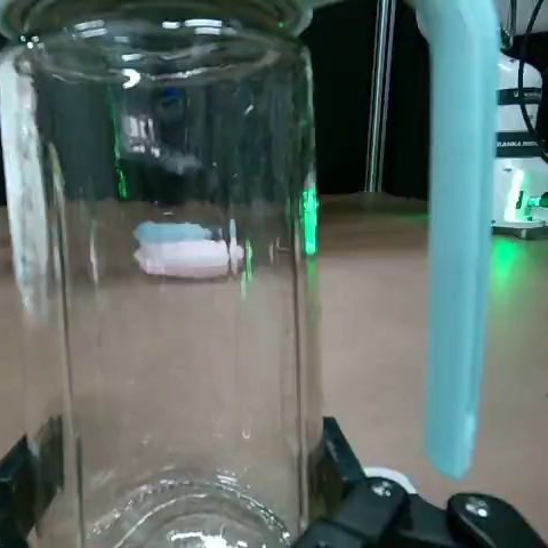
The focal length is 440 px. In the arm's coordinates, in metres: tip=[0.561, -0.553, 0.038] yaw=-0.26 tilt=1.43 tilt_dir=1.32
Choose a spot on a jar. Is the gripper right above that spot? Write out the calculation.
Jar: at (166, 285)
Going straight down, the gripper lands at: (196, 515)
Error right in the image ≈ 0.000 m
Error up in the image ≈ -0.037 m (measured in the arm's xy plane; from this camera angle, the point appears above the landing spot)
Image right, in the arm's axes = (cos(yaw), sin(yaw)) = (cos(-0.26), sin(-0.26)) = (0.966, -0.257)
Image up, in the arm's axes = (-sin(yaw), cos(yaw)) = (0.257, 0.966)
Move = error right × image right + error up × image up = 0.000 × (0.966, -0.257) + (-0.037) × (0.257, 0.966) = (-0.010, -0.036) m
Goal = tip + move = (0.561, -0.553) + (-0.010, -0.036) = (0.551, -0.589) m
Length of the move = √((-0.010)² + (-0.036)²) = 0.037 m
Lined up (within 0.02 m)? 0.037 ≥ 0.02, so no
